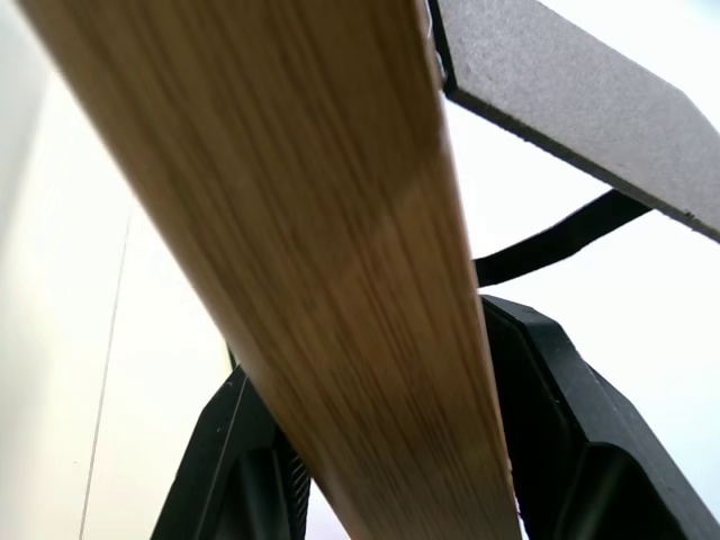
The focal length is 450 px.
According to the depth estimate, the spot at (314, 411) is 0.058 m from the camera.
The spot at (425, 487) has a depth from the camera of 0.065 m.
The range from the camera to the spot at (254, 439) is 0.063 m.
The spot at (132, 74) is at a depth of 0.041 m.
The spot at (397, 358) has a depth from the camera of 0.055 m.
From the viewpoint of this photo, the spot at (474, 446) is 0.061 m away.
